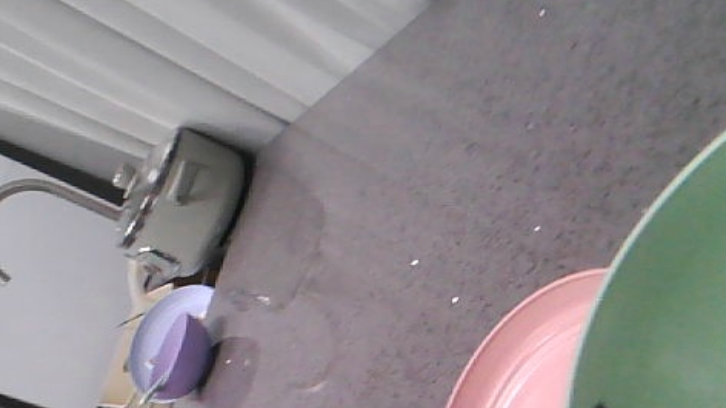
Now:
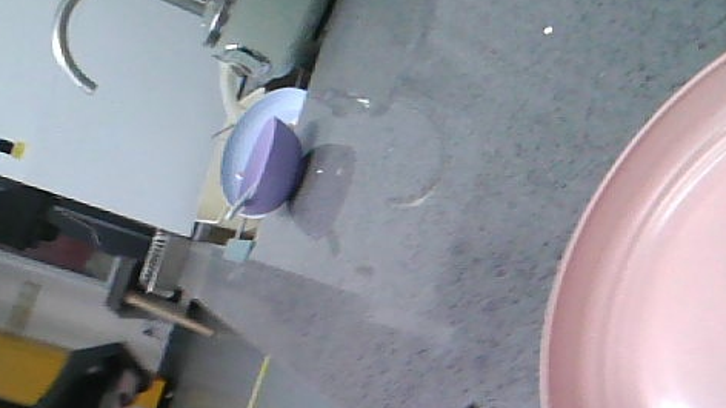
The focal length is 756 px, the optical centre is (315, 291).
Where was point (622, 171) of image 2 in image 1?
[472, 374]
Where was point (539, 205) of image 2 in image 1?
[417, 396]
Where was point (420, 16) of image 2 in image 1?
[315, 237]
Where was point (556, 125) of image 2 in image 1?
[425, 334]
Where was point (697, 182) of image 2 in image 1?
[522, 383]
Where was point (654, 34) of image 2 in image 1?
[488, 274]
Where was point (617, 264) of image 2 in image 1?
out of view
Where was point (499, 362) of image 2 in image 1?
out of view
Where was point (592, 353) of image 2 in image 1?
out of view
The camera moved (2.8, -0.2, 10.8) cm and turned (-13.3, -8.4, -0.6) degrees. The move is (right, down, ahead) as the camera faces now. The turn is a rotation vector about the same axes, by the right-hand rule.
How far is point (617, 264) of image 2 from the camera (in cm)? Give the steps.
Same point in image 1: out of view, so can't triangulate
Depth ≈ 33.8 cm
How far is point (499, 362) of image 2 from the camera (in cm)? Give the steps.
Same point in image 1: out of view, so can't triangulate
Depth ≈ 42.1 cm
